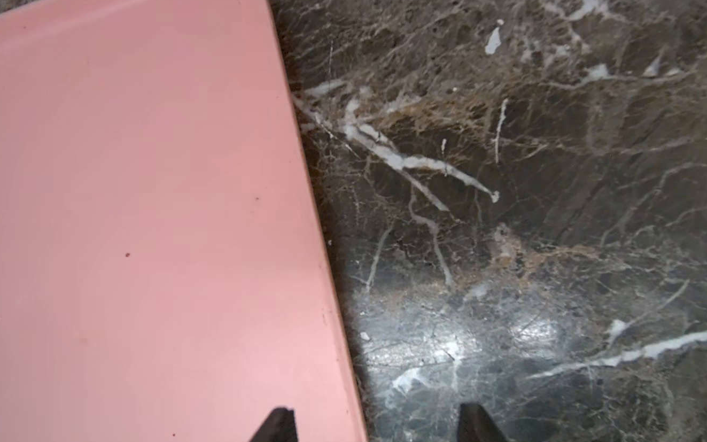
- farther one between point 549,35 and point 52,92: Point 52,92.
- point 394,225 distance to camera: 0.179 metres.
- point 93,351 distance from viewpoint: 0.217 metres.
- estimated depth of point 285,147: 0.183 metres.
